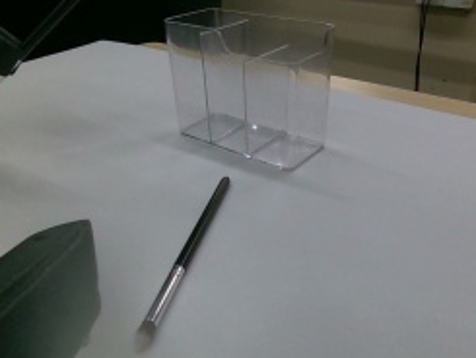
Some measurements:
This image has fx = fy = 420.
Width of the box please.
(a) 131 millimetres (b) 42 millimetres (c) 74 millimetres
a
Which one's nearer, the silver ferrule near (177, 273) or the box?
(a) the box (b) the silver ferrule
b
